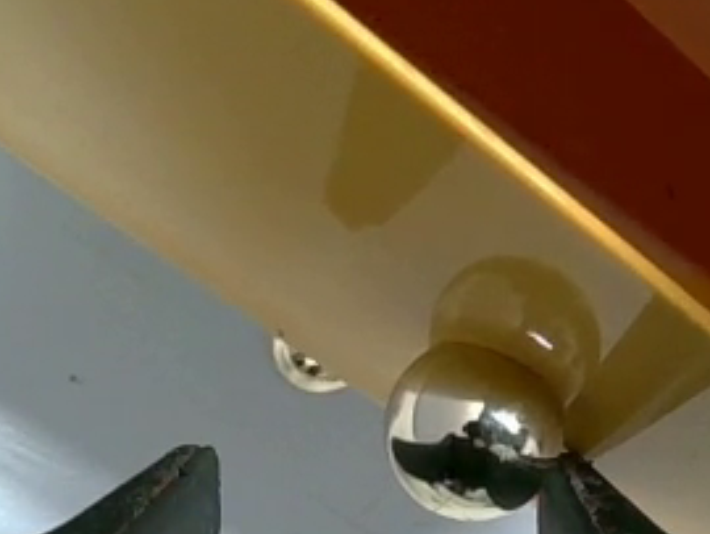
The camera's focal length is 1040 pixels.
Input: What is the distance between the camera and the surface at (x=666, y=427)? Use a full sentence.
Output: The distance between the lens and the surface at (x=666, y=427) is 5.1 inches.
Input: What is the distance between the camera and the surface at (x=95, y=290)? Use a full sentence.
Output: The distance between the lens and the surface at (x=95, y=290) is 9.9 inches.
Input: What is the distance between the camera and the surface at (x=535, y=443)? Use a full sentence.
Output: The distance between the lens and the surface at (x=535, y=443) is 5.2 inches.
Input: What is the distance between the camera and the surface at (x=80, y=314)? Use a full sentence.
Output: The distance between the lens and the surface at (x=80, y=314) is 9.8 inches.
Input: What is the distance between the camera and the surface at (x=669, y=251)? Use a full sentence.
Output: The distance between the lens and the surface at (x=669, y=251) is 7.4 inches.
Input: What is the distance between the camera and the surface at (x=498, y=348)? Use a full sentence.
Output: The distance between the lens and the surface at (x=498, y=348) is 5.3 inches.
